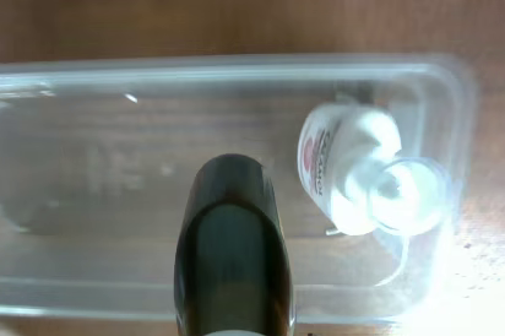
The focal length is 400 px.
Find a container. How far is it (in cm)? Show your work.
Pixel: (26, 164)
Edge pixels: (149, 60), (149, 318)
Apparent size = 318 - 60 = 258 px
Physical size ≈ 20.2 cm
Distance = focal length * physical size / apparent size = 400 * 20.2 / 258 = 31.3 cm
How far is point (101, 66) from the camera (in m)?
0.28
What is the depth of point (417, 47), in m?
0.26
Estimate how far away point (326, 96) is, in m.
0.27
